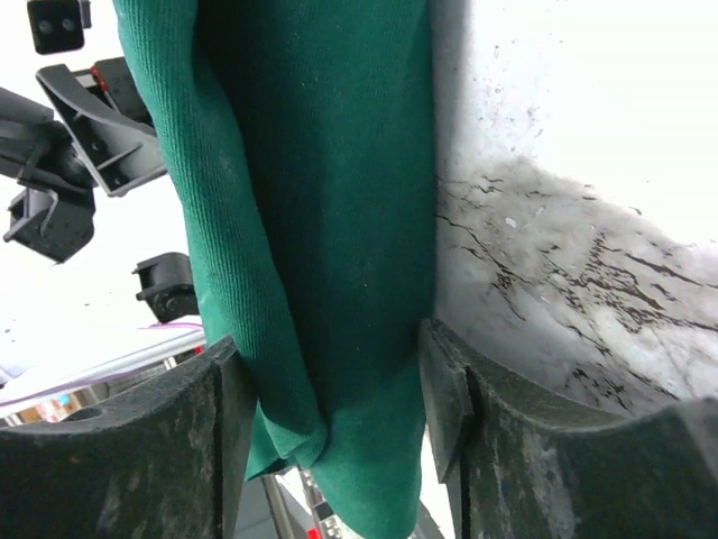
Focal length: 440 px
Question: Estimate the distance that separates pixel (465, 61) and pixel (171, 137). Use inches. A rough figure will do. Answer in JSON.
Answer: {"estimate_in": 3}

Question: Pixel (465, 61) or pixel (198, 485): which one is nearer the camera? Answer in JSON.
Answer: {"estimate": "pixel (198, 485)"}

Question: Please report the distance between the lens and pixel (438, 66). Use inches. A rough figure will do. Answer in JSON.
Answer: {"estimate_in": 5}

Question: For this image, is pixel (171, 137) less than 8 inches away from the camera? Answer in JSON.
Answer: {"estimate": true}

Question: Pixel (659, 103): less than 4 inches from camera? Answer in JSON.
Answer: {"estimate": true}

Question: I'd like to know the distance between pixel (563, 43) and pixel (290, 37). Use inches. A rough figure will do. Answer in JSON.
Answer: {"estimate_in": 2}

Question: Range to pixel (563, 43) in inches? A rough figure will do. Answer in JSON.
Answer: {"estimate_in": 3}

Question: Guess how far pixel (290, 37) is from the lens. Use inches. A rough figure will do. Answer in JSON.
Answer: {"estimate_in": 4}

